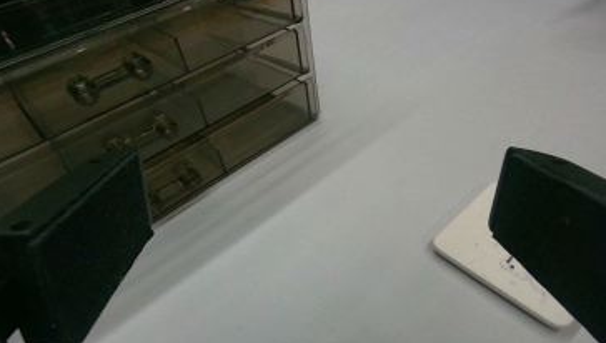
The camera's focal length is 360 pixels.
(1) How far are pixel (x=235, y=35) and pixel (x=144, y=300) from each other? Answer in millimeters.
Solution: About 143 mm.
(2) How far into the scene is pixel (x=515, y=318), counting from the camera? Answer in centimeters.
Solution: About 14.2 cm.
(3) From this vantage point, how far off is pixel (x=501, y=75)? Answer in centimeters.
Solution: About 27.8 cm.
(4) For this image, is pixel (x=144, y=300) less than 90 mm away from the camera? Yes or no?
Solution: No.
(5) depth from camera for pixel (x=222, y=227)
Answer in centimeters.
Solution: About 20.0 cm.
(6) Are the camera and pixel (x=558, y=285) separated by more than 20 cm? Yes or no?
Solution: No.
